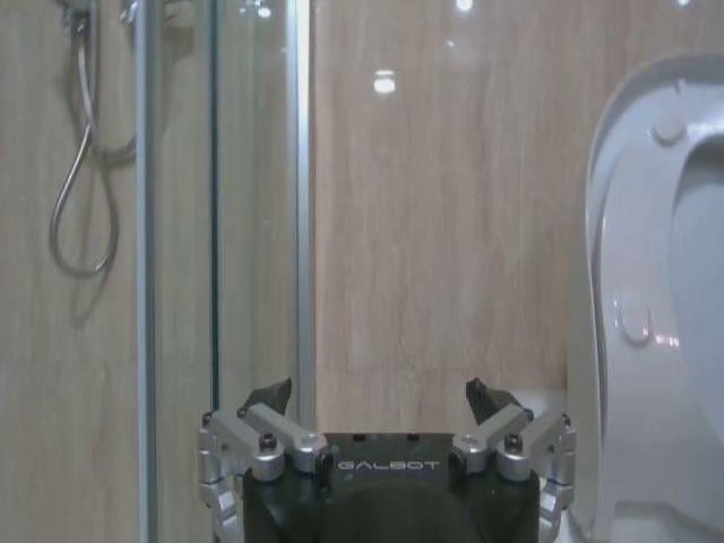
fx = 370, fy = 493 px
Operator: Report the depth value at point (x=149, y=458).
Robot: 29.4 cm
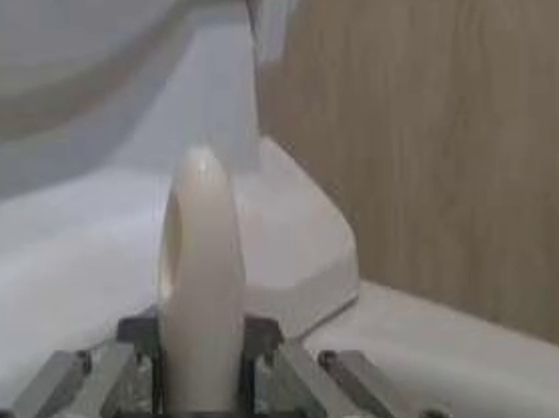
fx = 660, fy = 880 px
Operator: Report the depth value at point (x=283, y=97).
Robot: 82.2 cm
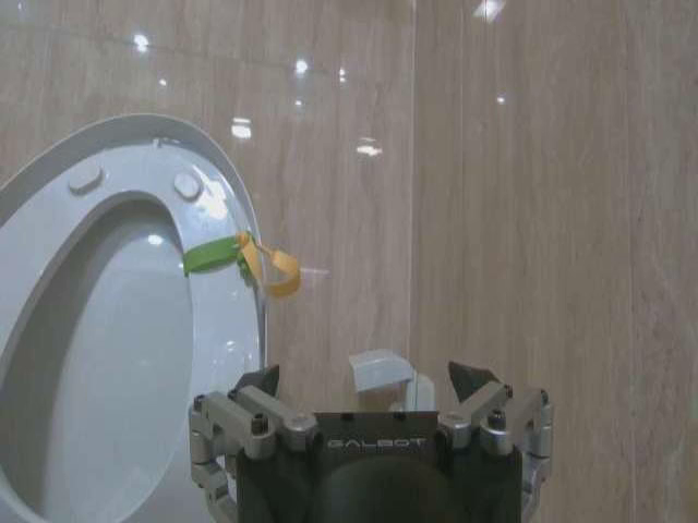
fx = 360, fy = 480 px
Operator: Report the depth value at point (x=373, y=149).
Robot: 80.6 cm
